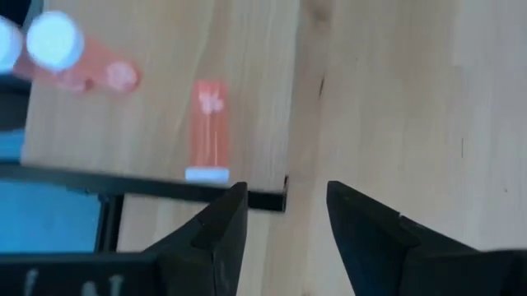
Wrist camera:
Operator: If you tore the picture into two strips with a vertical tear separating the ribbed white cap at (x=212, y=175) from the pink bottle at (x=64, y=52), which strip would the pink bottle at (x=64, y=52) be on, the right or left strip?
Robot: left
Operator: Held up as a printed transparency and seen from its printed side, which side of the ribbed white cap at (x=212, y=175) would the pink bottle at (x=64, y=52) be on, right or left?
Robot: left
